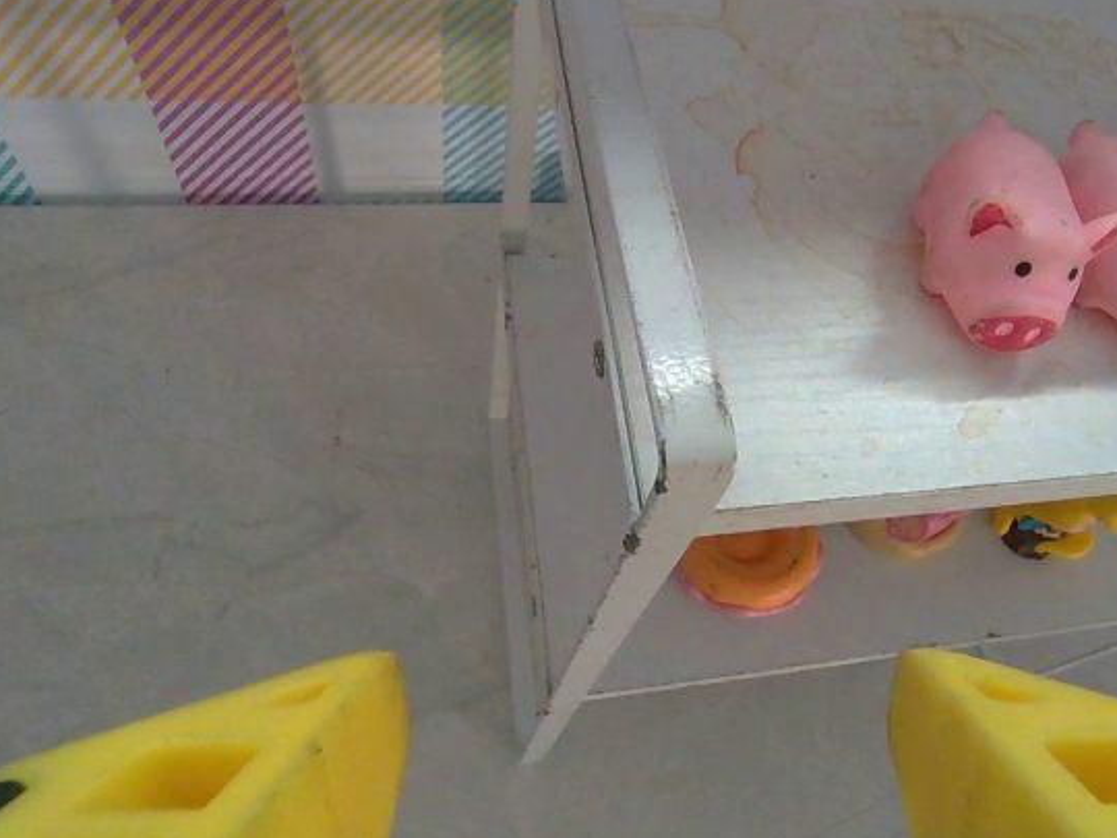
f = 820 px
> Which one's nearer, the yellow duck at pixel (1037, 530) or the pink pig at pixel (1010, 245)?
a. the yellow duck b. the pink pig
b
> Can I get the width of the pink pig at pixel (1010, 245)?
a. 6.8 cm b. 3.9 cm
b
